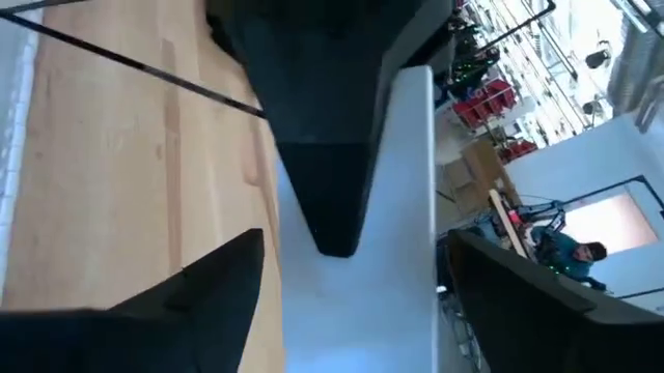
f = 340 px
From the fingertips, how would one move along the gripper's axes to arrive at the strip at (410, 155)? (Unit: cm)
right 1.2cm, up 3.0cm and back 0.2cm
